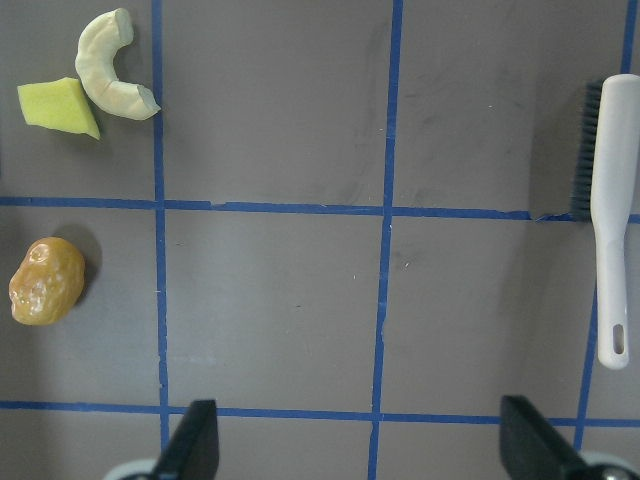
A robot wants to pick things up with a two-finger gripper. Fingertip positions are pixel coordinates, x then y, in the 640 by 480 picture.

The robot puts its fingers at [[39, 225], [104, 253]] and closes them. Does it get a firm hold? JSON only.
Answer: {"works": false, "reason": "slips"}

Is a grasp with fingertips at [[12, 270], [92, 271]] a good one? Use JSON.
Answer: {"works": true}

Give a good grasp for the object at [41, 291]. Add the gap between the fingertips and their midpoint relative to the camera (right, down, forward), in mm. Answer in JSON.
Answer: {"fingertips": [[17, 264], [89, 297]], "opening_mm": 81, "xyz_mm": [-281, 41, 487]}

